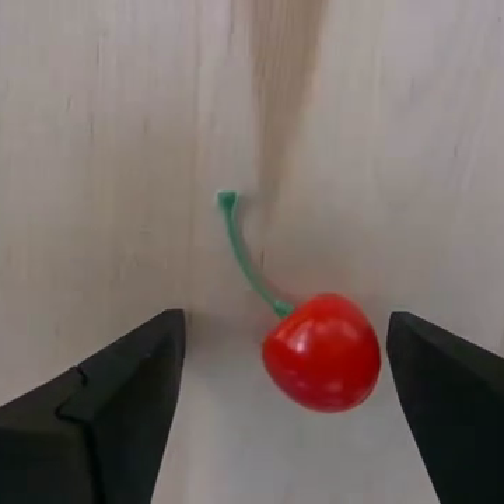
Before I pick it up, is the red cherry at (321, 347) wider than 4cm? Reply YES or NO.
NO

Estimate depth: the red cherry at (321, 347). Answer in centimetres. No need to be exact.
10

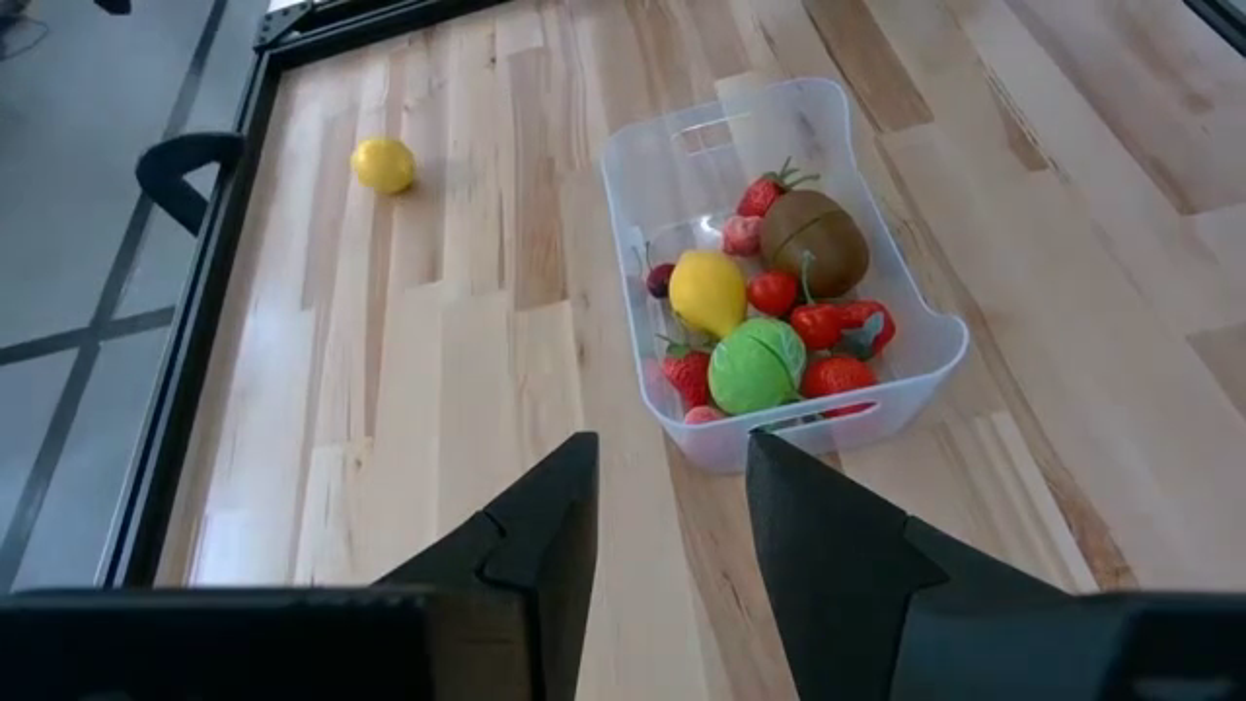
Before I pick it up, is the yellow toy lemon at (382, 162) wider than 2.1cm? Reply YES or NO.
YES

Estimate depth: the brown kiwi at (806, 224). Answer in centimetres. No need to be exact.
33

